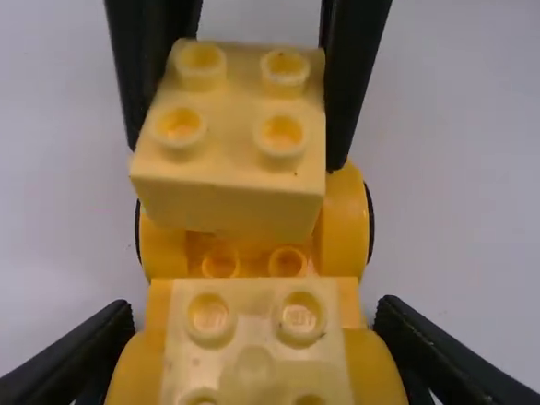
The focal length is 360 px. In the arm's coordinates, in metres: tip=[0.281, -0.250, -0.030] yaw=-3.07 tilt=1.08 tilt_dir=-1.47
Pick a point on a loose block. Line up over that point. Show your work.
Loose block: pixel (230, 164)
Spot straight below the gripper: (254, 317)
Error right in the picture ≈ -0.001 m
Error up in the picture ≈ 0.012 m
Picture right, in the arm's axes = (cos(yaw), sin(yaw)) = (cos(-3.07), sin(-3.07)) = (-0.997, -0.072)
Picture up, in the arm's axes = (-sin(yaw), cos(yaw)) = (0.072, -0.997)
Move = error right × picture right + error up × picture up = -0.001 × (-0.997, -0.072) + 0.012 × (0.072, -0.997) = (0.002, -0.012) m
Target = tip + move = (0.281, -0.250) + (0.002, -0.012) = (0.283, -0.262) m
Length of the move = √(0.002² + (-0.012)²) = 0.012 m
Already lined up (within 0.02 m)? 0.012 < 0.02, so yes
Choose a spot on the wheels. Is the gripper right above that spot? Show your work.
Wheels: pixel (347, 224)
Spot straight below the gripper: (254, 317)
Error right in the picture ≈ 0.022 m
Error up in the picture ≈ 0.012 m
Picture right, in the arm's axes = (cos(yaw), sin(yaw)) = (cos(-3.07), sin(-3.07)) = (-0.997, -0.072)
Picture up, in the arm's axes = (-sin(yaw), cos(yaw)) = (0.072, -0.997)
Move = error right × picture right + error up × picture up = 0.022 × (-0.997, -0.072) + 0.012 × (0.072, -0.997) = (-0.021, -0.014) m
Target = tip + move = (0.281, -0.250) + (-0.021, -0.014) = (0.260, -0.264) m
Length of the move = √((-0.021)² + (-0.014)²) = 0.025 m
Lined up (within 0.02 m)? 0.025 ≥ 0.02, so no
